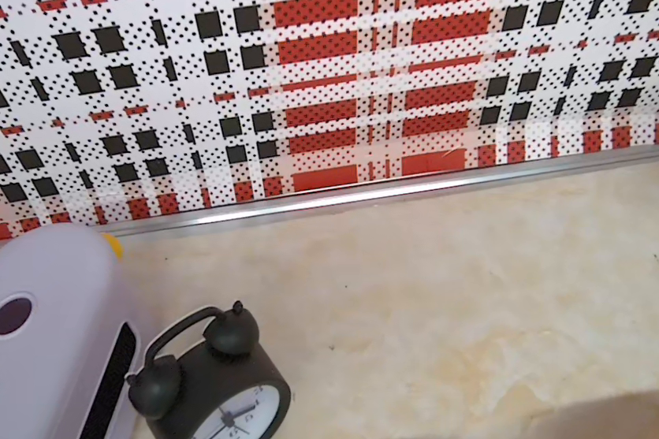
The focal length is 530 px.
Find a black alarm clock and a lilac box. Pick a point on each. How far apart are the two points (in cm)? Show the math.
Black alarm clock: at (217, 403), depth ≈ 31.3 cm
Lilac box: at (5, 394), depth ≈ 29.4 cm
Difference in the image plane ≈ 11.5 cm
Depth difference = 31.3 − 29.4 = 1.9 cm
Distance = √(difference in the image plane² + depth difference²) = √(11.5² + 1.9²) = 11.7 cm
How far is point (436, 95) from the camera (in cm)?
50.7
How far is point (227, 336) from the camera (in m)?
0.326
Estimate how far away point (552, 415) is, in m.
0.375
